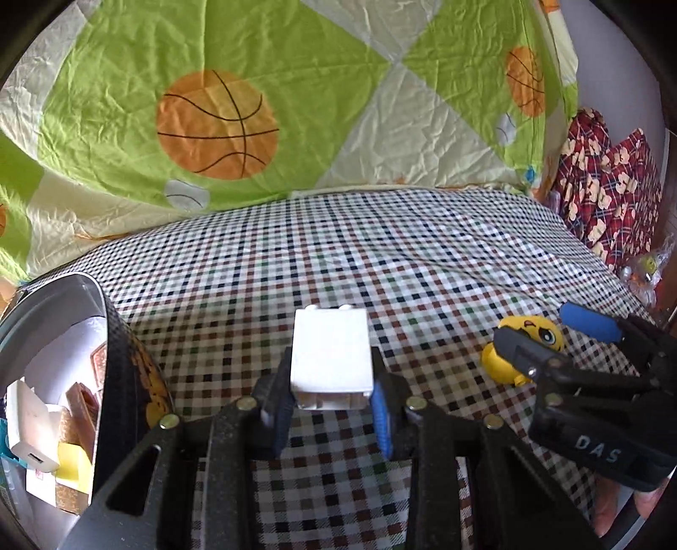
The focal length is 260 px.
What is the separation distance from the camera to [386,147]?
332mm

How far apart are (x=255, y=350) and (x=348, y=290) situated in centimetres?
9.2

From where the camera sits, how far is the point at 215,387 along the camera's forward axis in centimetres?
14.9

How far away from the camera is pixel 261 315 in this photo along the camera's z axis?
198 millimetres

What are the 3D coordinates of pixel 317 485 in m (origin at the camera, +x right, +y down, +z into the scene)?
(-0.007, 0.101, 0.105)

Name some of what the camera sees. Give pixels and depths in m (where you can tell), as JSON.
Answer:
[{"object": "white block", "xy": [331, 353], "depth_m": 0.100}, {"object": "checked bed", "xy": [381, 254], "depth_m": 0.254}, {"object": "round tin", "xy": [108, 364]}]

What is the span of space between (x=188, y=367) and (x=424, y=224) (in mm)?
299

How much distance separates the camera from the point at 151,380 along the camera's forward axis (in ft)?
0.389

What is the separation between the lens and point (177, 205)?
1.042 ft

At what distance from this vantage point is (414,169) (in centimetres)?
36.6

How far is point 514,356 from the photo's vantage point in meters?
0.107

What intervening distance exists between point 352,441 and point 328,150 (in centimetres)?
33.4

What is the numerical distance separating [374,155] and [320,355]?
33.2cm

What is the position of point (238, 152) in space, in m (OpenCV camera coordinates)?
(-0.118, -0.175, 0.281)

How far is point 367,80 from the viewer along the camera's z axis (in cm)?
25.5

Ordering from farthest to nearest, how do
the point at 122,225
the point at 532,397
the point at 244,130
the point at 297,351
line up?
the point at 122,225
the point at 244,130
the point at 532,397
the point at 297,351

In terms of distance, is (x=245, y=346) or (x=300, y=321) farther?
(x=245, y=346)

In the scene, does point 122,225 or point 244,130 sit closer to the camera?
point 244,130
